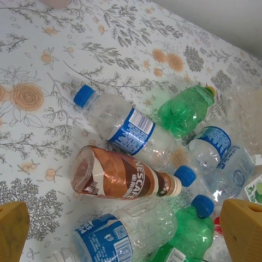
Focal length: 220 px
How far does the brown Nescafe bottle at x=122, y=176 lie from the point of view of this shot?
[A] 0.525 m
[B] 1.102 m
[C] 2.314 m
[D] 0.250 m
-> D
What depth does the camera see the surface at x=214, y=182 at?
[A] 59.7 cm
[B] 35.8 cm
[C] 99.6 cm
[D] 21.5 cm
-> B
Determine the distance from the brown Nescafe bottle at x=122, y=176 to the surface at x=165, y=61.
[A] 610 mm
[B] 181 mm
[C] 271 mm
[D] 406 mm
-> C
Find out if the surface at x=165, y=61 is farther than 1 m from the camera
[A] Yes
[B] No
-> B
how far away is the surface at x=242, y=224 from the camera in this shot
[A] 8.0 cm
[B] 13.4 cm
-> A
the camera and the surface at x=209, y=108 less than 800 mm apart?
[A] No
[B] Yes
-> B
